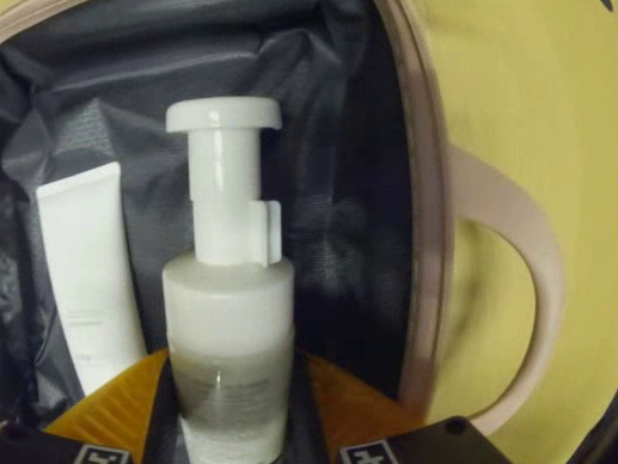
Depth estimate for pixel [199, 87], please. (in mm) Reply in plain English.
The depth is 168 mm.
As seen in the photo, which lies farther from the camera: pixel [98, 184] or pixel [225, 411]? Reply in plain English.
My answer is pixel [98, 184].
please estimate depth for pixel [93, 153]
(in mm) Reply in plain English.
It's 190 mm away.
